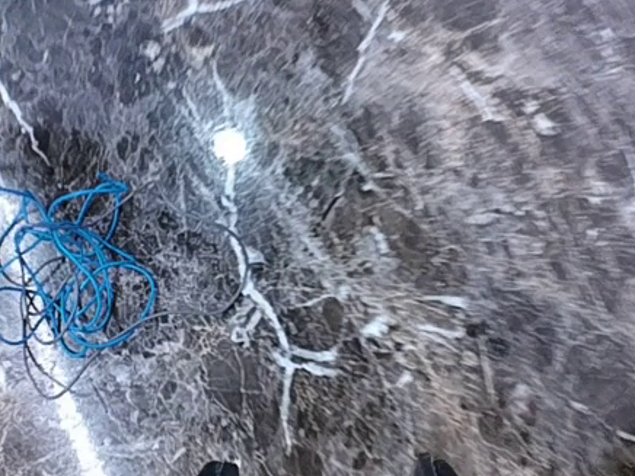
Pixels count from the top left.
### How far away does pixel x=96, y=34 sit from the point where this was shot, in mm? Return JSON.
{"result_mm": 304}

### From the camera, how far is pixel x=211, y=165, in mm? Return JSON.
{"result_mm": 278}

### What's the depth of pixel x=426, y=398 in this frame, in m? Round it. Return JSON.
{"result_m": 0.24}

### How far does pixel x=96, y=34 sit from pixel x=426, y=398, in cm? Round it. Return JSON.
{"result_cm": 31}

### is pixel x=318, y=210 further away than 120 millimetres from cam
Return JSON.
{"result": true}

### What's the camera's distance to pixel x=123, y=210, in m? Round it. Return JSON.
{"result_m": 0.27}

